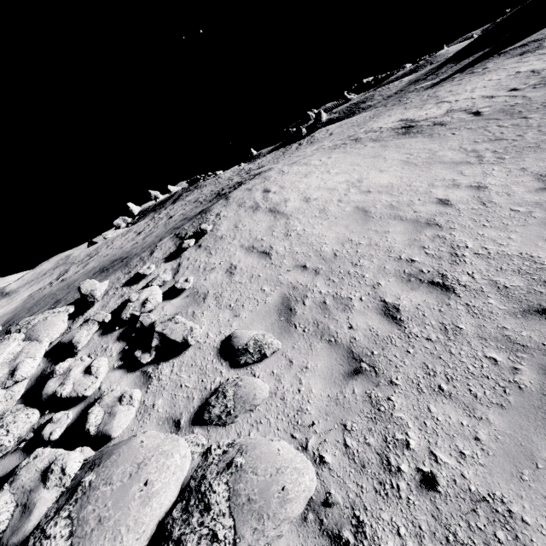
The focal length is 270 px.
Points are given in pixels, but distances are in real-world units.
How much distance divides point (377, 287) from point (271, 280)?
243 cm

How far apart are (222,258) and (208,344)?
322 centimetres

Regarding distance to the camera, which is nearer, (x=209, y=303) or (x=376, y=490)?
(x=376, y=490)

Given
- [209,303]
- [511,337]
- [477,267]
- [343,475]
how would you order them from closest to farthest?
[343,475] → [511,337] → [477,267] → [209,303]

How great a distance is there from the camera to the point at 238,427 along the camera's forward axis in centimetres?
411

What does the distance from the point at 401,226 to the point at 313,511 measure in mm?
6007

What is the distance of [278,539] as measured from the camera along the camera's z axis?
2992 millimetres

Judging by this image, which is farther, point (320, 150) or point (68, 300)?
point (320, 150)

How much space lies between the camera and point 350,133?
25688 mm

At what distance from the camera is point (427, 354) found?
4.11 meters

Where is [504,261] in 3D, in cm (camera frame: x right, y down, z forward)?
(423, -21, 498)

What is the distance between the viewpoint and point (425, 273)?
5328mm

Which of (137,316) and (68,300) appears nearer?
(137,316)

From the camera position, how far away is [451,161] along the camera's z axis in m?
9.23

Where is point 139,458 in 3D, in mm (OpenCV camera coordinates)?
(-1865, 2591, 3812)

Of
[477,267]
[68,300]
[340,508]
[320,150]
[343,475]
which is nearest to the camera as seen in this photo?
[340,508]

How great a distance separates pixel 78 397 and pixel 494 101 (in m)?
20.7

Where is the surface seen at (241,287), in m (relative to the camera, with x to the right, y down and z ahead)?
(-0.80, 0.35, 6.79)

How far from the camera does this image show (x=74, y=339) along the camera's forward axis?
653cm

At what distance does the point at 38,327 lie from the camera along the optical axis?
720cm

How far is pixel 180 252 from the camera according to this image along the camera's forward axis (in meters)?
9.38

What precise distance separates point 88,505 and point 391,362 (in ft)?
14.9

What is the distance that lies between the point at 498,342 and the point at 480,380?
70 cm
